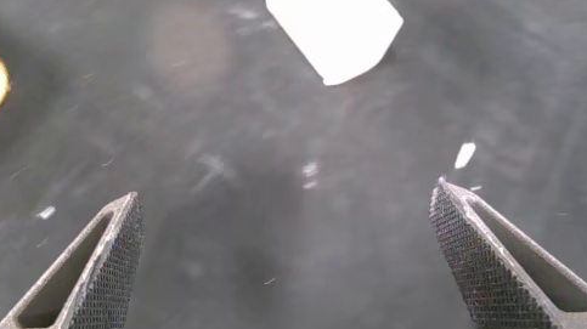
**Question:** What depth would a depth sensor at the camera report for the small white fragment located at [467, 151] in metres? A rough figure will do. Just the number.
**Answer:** 0.26

